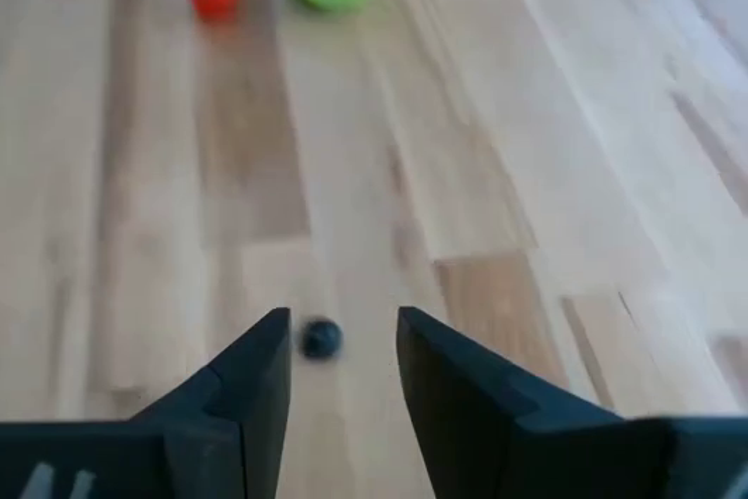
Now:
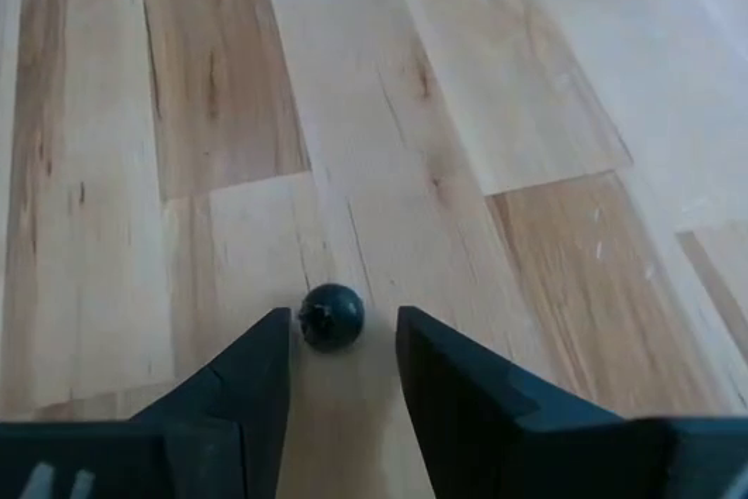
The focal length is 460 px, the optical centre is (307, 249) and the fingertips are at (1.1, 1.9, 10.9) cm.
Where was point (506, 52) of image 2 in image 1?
[455, 156]
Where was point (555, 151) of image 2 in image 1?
[483, 232]
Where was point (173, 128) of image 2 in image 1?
[213, 195]
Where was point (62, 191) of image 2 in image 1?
[131, 235]
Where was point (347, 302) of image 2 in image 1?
[332, 333]
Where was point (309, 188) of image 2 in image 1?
[309, 247]
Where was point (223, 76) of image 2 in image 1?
[251, 157]
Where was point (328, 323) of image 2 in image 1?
[318, 344]
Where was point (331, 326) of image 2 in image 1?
[320, 346]
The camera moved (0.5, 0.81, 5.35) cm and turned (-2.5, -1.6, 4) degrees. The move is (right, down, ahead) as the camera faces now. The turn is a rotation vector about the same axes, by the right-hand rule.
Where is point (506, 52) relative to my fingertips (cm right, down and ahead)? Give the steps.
Same point in image 1: (455, 156)
Lens distortion: small
Corrected for the turn = (455, 156) rotated by (2.5, 1.6, -4) degrees = (463, 123)
Parallax in y = 123 - 52 = 71 px
Pixels from centre = 123 - 249 = -126 px
Depth = (focal length * move down - pixels from centre * move ahead) / parallax = (460 * 0.81 - (-126) * 5.35) / 71 = (372.6 - (-674.1)) / 71 = 1046.7 / 71 = 14.7 cm
Right of the camera = (x - centre x) * depth / focal length = (506 - 307) * 14.7 / 460 = 6.4 cm
Down from the camera = (y - centre y) * depth / focal length = (52 - 249) * 14.7 / 460 = -6.3 cm
From the fingertips = (right, down, depth) - fingertips = (6.4, -6.3, 14.7) - (1.1, 1.9, 10.9) = (5.3, -8.2, 3.8) cm
Between the fingers? no
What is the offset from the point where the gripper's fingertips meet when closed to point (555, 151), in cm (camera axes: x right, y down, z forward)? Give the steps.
Same point in image 1: (483, 232)
Lens distortion: small
Corrected for the turn = (483, 232) rotated by (2.5, 1.6, -4) degrees = (496, 199)
Parallax in x = 496 - 555 = -59 px
Pixels from centre = 496 - 307 = 189 px
Depth = (focal length * move right - pixels from centre * move ahead) / parallax = (460 * 0.5 - 189 * 5.35) / (-59) = (230 - 1011.15) / (-59) = -781.15 / (-59) = 13.2 cm
Right of the camera = (x - centre x) * depth / focal length = (555 - 307) * 13.2 / 460 = 7.1 cm
Down from the camera = (y - centre y) * depth / focal length = (151 - 249) * 13.2 / 460 = -2.8 cm
From the fingertips = (right, down, depth) - fingertips = (7.1, -2.8, 13.2) - (1.1, 1.9, 10.9) = (6.0, -4.7, 2.3) cm
Between the fingers? no
